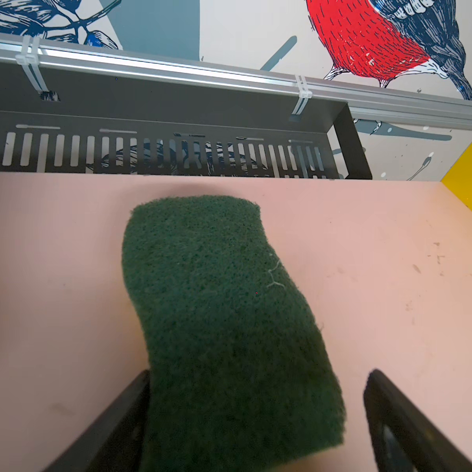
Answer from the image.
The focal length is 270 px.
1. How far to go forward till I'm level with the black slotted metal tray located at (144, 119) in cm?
26.9 cm
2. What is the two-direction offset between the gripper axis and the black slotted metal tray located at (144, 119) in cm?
Left: 13.3 cm, up: 5.7 cm
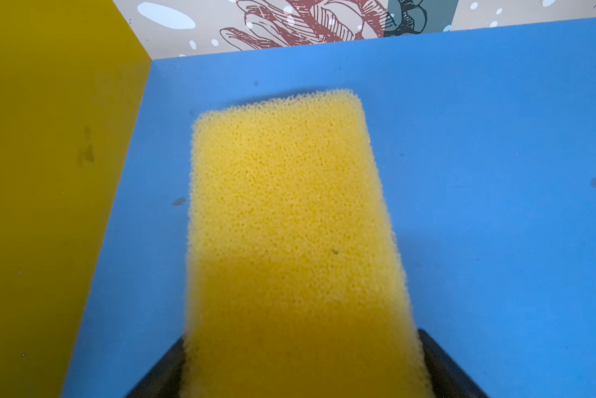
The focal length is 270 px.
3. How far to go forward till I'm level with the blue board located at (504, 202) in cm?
3.8 cm
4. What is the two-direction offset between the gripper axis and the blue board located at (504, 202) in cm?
Right: 8.6 cm, up: 3.0 cm
